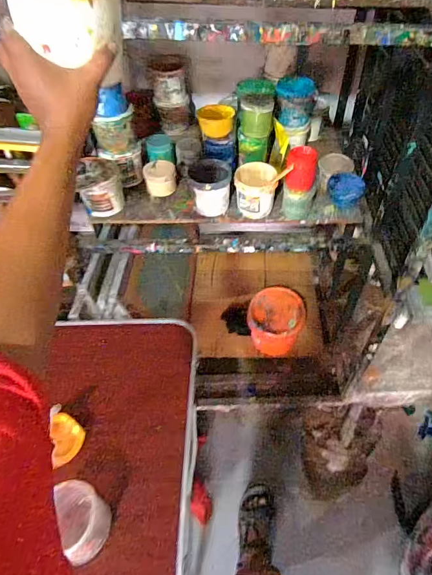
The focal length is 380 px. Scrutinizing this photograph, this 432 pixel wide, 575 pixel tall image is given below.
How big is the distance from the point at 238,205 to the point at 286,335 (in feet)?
1.86

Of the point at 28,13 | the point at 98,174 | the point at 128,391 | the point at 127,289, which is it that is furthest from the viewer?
the point at 127,289

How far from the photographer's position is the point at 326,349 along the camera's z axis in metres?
1.50

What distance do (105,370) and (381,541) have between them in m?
1.08

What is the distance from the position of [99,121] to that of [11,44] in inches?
26.67

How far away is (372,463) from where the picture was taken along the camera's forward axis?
137.3cm

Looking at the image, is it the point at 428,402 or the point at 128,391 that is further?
the point at 428,402

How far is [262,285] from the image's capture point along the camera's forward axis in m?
1.82

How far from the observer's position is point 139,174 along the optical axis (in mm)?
1185

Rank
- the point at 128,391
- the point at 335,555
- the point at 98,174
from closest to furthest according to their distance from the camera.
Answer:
the point at 128,391
the point at 98,174
the point at 335,555

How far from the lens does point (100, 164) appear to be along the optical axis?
3.579ft

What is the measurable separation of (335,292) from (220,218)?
61.7 centimetres

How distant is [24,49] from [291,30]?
446 mm

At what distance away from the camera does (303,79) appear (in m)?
1.10

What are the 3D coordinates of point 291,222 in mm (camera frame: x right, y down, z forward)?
(235, -203, 1123)

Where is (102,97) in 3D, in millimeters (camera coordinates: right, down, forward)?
(-300, -514, 1000)

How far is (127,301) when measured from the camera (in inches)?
48.04

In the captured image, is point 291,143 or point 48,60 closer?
point 48,60

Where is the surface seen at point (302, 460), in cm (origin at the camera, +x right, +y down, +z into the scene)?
(32.8, 62.0, 145.4)

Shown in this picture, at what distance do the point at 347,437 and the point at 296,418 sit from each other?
0.20 m

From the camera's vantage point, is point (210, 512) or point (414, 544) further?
point (210, 512)

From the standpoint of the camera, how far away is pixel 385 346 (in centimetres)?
155.0

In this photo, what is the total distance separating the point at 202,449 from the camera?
143.4cm
